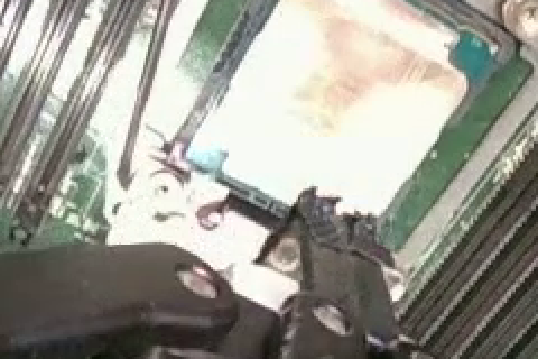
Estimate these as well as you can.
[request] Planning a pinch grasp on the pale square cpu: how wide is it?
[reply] 43 millimetres
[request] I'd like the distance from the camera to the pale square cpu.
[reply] 179 millimetres
